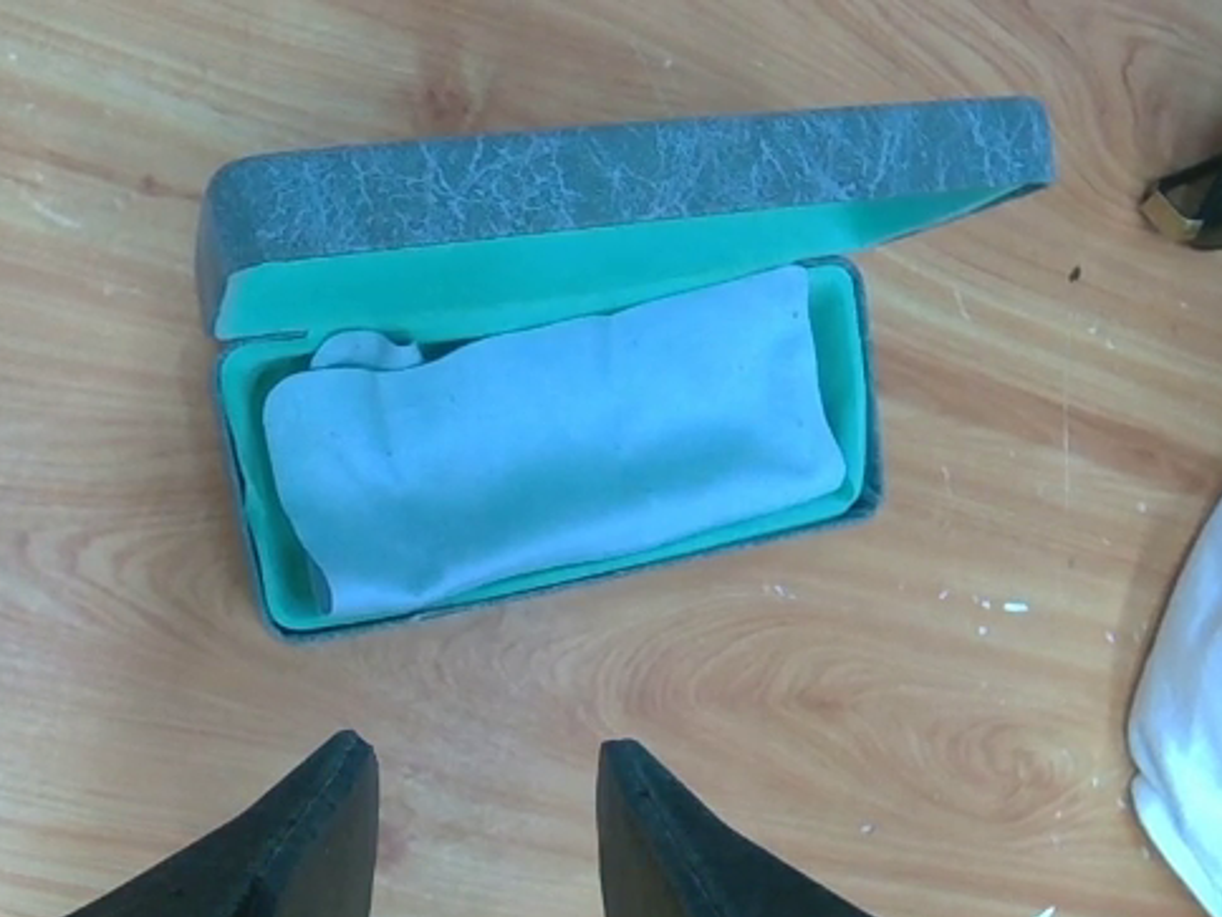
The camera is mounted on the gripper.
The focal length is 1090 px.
Operator: The cloth at (594, 435) less wide than 6.7 cm? Answer yes or no.
Robot: yes
Operator: Which sits closer to the camera, the lid at (438, 238) or the cloth at (594, 435), in this frame?
Robot: the lid
